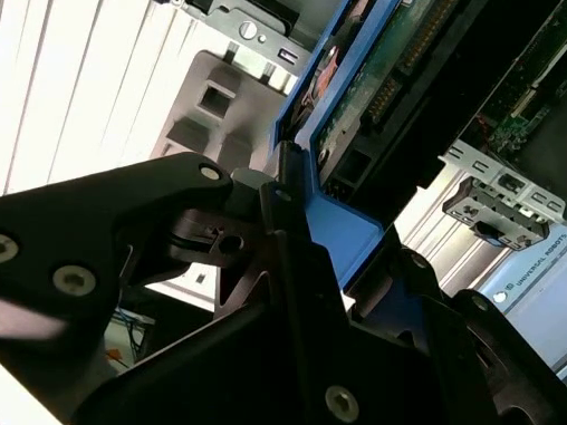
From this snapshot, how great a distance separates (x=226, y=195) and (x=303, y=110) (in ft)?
0.353

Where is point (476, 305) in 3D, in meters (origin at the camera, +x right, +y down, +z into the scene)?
(0.053, 0.025, 0.118)

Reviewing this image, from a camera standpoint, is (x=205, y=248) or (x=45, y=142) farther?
(x=45, y=142)

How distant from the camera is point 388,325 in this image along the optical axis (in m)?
0.113

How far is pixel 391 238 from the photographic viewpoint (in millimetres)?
139

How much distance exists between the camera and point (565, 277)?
1.689 feet

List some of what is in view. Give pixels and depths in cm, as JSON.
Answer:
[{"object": "disk", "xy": [409, 46], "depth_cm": 12.2}]

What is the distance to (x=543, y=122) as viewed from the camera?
435mm

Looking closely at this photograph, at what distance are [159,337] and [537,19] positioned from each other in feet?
4.414

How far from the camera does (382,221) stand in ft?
0.455

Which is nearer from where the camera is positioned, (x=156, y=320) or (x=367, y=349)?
(x=367, y=349)

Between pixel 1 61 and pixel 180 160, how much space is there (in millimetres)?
424

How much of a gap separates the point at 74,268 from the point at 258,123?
0.392 m

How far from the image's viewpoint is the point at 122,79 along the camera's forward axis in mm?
438

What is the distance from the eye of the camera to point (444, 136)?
0.415 ft

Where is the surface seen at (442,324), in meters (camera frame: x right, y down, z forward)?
(0.035, 0.025, 0.095)

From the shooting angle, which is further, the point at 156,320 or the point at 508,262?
the point at 156,320

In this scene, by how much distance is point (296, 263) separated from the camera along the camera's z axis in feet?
0.297
